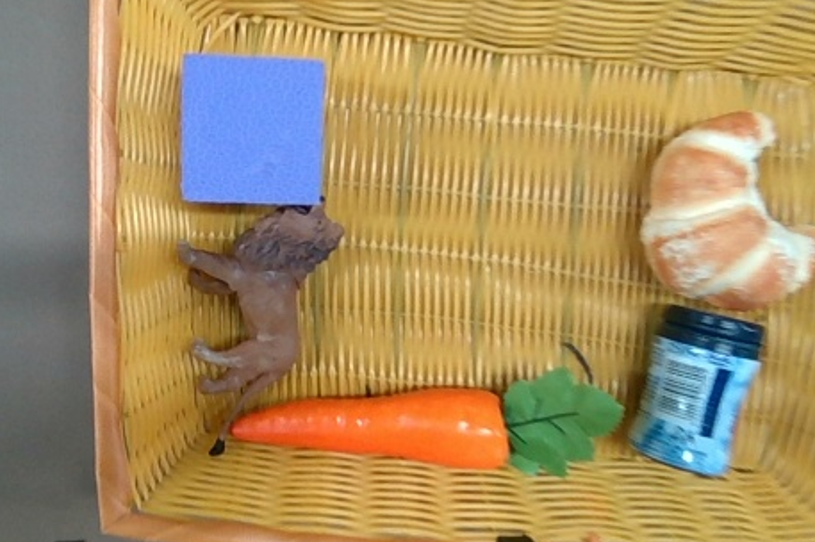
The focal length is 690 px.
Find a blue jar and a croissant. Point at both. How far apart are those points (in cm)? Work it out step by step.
Blue jar: at (698, 391), depth ≈ 33.5 cm
Croissant: at (723, 214), depth ≈ 32.2 cm
Gap across the image ≈ 8.5 cm
Depth gap = 33.5 - 32.2 = 1.3 cm
Distance = sqrt(gap across the image^2 + depth gap^2) = sqrt(8.5^2 + 1.3^2) = 8.6 cm
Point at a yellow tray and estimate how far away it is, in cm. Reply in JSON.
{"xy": [115, 221], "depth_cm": 30.0}
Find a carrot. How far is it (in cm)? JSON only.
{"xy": [382, 423], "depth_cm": 35.2}
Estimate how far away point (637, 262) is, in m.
0.370
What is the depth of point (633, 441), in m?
0.355
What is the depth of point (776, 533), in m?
0.352
